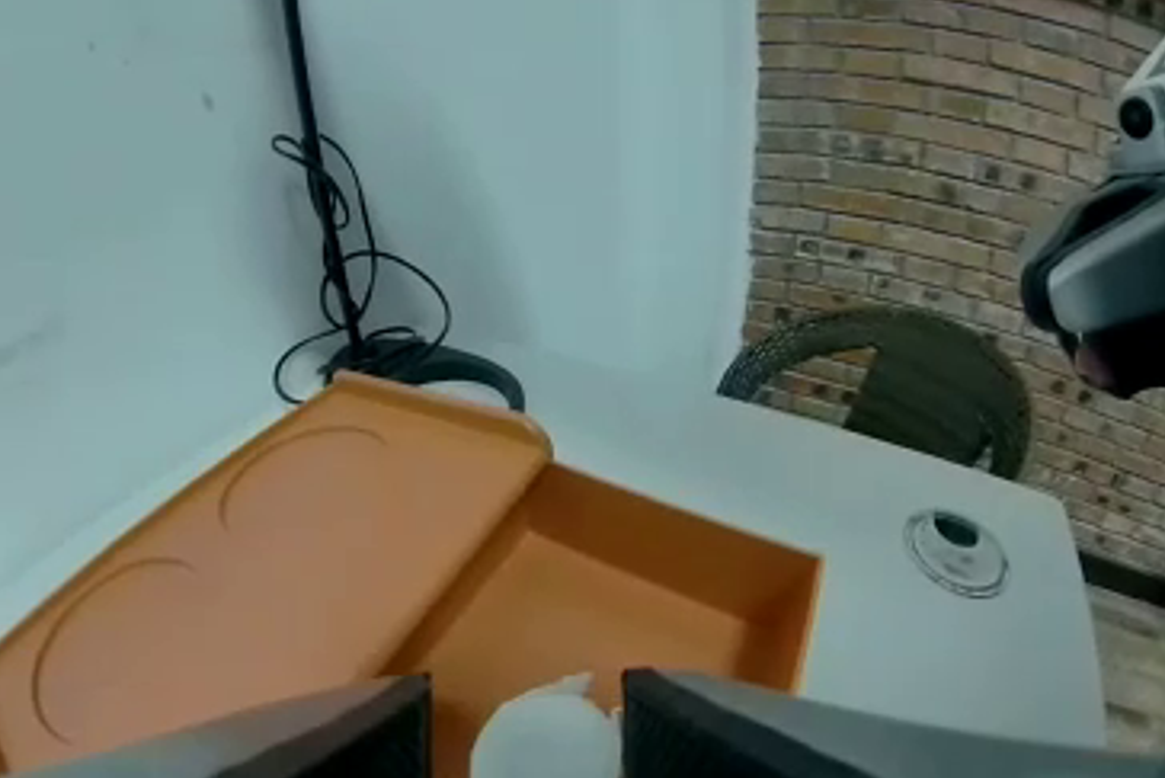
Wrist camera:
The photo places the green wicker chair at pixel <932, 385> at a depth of 66.7 cm.
